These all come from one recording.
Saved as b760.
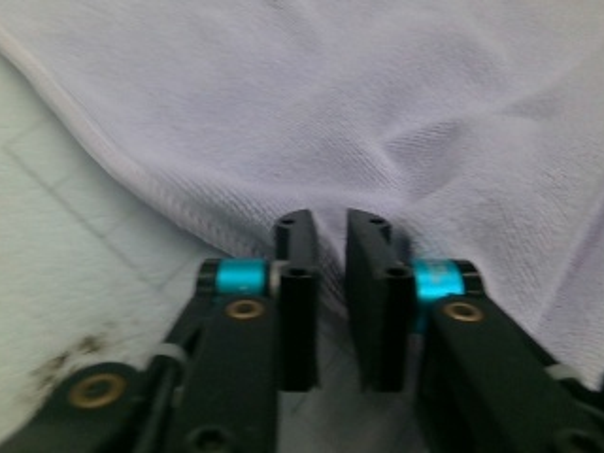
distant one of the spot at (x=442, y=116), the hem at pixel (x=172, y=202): the spot at (x=442, y=116)
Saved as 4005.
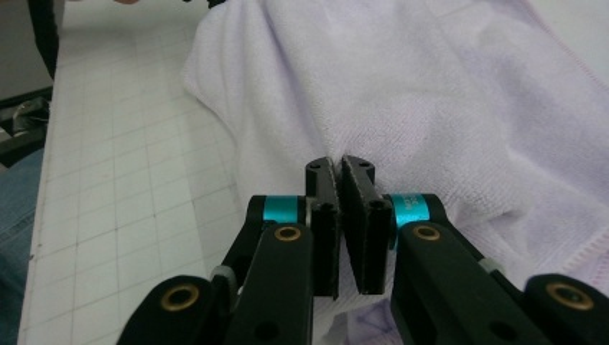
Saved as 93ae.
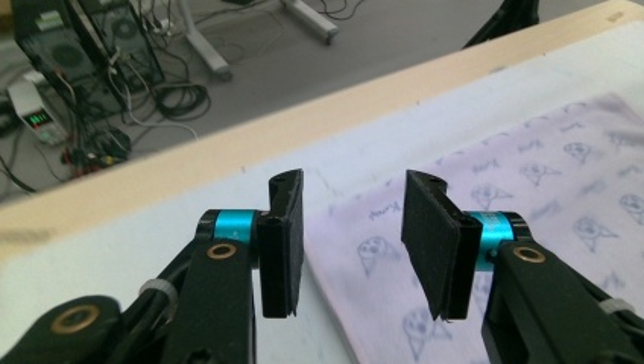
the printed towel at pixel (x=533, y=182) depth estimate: 11 inches
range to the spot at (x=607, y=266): 9 inches
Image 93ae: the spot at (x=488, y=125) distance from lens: 13 inches
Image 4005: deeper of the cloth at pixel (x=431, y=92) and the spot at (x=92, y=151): the spot at (x=92, y=151)
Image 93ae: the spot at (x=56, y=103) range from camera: 51 inches
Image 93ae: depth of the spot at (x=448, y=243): 3 inches
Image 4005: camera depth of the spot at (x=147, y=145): 9 inches
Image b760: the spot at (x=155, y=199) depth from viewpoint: 4 inches
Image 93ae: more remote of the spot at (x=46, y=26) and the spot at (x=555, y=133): the spot at (x=46, y=26)
